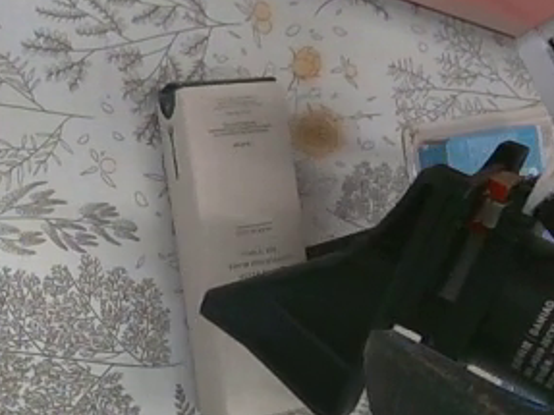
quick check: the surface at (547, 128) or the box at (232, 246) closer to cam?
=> Going with the box at (232, 246).
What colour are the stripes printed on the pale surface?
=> The surface isn't striped; it has a print of leafy plants and sprigs.
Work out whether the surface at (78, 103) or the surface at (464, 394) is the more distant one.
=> The more distant is the surface at (78, 103).
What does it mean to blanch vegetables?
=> Boil briefly, then chill in ice water.
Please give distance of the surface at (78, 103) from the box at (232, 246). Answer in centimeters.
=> About 10.5 centimeters.
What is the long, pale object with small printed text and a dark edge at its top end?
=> It is a slim white box.
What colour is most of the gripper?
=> Most of the gripper is black.
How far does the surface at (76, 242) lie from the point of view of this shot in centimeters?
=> Its depth is about 36.6 centimeters.
